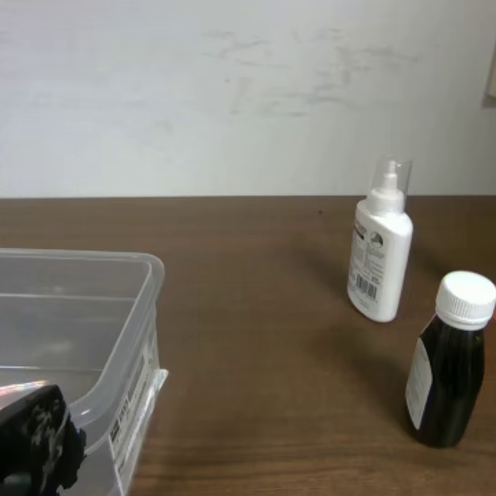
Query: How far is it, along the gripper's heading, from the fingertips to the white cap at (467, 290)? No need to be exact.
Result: 14 cm
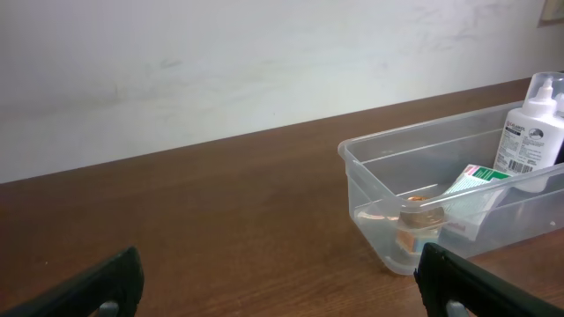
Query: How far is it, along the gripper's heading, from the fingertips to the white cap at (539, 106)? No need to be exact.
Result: 25 cm
